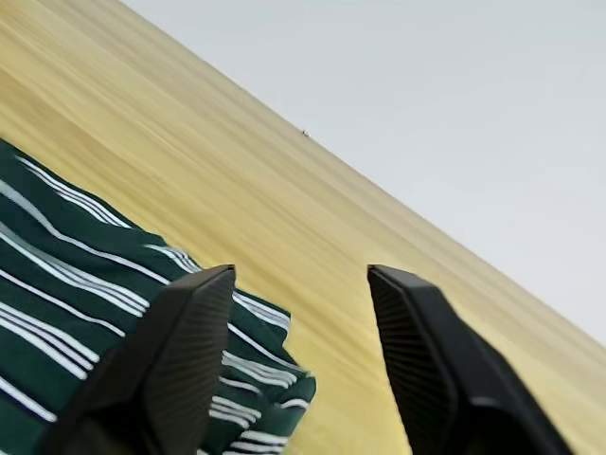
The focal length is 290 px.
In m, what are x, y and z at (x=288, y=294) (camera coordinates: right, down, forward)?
(-0.013, 0.039, 0.225)

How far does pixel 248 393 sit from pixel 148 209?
149 millimetres

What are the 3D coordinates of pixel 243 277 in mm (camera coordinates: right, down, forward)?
(-45, 24, 212)

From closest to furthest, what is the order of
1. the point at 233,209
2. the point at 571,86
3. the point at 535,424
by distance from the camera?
1. the point at 535,424
2. the point at 233,209
3. the point at 571,86

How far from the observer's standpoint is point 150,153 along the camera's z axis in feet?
0.895

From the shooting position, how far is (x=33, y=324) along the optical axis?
118 millimetres

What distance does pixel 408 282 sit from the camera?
0.258ft

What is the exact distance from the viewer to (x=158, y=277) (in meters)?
0.171

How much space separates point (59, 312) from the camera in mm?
128

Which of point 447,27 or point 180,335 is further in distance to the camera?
point 447,27

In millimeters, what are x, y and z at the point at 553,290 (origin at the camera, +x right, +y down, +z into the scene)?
(527, 97, 606)

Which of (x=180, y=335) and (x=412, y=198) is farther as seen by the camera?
(x=412, y=198)

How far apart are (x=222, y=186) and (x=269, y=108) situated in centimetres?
46.6

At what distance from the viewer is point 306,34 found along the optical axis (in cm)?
59.6

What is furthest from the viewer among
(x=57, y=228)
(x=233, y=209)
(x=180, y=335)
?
(x=233, y=209)

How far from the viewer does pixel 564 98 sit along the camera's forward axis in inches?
19.13

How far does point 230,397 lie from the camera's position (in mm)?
143

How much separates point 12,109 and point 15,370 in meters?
0.217

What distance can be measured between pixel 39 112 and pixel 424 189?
621 millimetres

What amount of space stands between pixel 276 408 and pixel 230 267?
0.305ft

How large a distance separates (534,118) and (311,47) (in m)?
0.446

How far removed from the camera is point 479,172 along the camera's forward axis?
1.894 ft

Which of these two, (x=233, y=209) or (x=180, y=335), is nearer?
(x=180, y=335)
